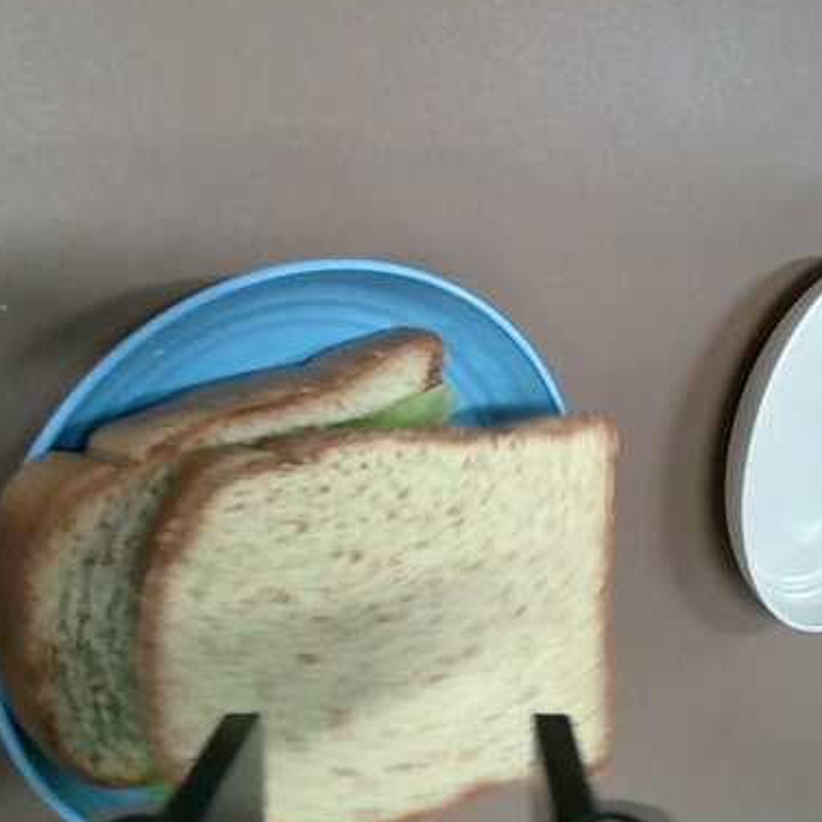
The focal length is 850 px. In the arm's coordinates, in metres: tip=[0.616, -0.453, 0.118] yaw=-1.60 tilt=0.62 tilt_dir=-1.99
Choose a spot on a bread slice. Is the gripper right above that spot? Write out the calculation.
Bread slice: pixel (391, 591)
Spot straight below the gripper: (280, 631)
Error right in the picture ≈ 0.032 m
Error up in the picture ≈ 0.001 m
Picture right, in the arm's axes = (cos(yaw), sin(yaw)) = (cos(-1.60), sin(-1.60)) = (-0.029, -1.000)
Picture up, in the arm's axes = (-sin(yaw), cos(yaw)) = (1.000, -0.029)
Move = error right · picture right + error up · picture up = 0.032 · (-0.029, -1.000) + 0.001 · (1.000, -0.029) = (0.000, -0.032) m
Target = tip + move = (0.616, -0.453) + (0.000, -0.032) = (0.616, -0.485) m
Length of the move = √(0.000² + (-0.032)²) = 0.032 m
Lined up (within 0.02 m)? 0.032 ≥ 0.02, so no
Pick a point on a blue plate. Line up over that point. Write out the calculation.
Blue plate: pixel (275, 317)
Spot straight below the gripper: (280, 631)
Error right in the picture ≈ 0.028 m
Error up in the picture ≈ 0.068 m
Picture right, in the arm's axes = (cos(yaw), sin(yaw)) = (cos(-1.60), sin(-1.60)) = (-0.029, -1.000)
Picture up, in the arm's axes = (-sin(yaw), cos(yaw)) = (1.000, -0.029)
Move = error right · picture right + error up · picture up = 0.028 · (-0.029, -1.000) + 0.068 · (1.000, -0.029) = (0.067, -0.030) m
Target = tip + move = (0.616, -0.453) + (0.067, -0.030) = (0.683, -0.483) m
Length of the move = √(0.067² + (-0.030)²) = 0.073 m
Lined up before moving (within 0.02 m)? 0.073 ≥ 0.02, so no
